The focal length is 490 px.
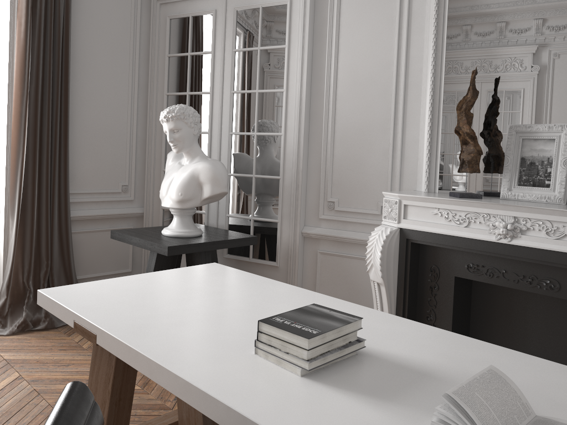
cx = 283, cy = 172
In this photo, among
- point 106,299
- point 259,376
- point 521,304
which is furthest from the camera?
point 521,304

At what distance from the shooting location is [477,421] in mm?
986

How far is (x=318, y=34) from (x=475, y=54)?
117 centimetres

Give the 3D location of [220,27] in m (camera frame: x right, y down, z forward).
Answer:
(-0.52, -1.19, 4.00)

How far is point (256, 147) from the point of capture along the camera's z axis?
3.84m

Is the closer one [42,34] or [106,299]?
[106,299]

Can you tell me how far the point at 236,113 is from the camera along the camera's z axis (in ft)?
12.9

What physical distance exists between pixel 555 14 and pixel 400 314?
1.90m

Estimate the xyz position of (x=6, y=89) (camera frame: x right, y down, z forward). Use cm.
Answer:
(-207, -62, 365)

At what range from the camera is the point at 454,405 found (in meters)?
1.03

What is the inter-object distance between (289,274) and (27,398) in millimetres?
1829

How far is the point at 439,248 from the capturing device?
9.40 ft

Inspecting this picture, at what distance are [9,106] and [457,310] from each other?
3.40 meters

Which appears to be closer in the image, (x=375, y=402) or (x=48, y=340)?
(x=375, y=402)

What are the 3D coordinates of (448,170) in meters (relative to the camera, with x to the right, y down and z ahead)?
(1.05, -0.01, 3.10)

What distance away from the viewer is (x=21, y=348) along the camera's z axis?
10.5 feet

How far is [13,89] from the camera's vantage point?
3642 mm

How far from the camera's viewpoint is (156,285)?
6.96 ft

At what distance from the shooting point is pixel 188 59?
415cm

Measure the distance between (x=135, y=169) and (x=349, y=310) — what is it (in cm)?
304

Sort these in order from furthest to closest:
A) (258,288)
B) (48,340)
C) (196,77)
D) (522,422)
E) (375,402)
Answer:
1. (196,77)
2. (48,340)
3. (258,288)
4. (375,402)
5. (522,422)

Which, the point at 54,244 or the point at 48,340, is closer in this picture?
the point at 48,340

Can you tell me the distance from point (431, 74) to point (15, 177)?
3031 millimetres
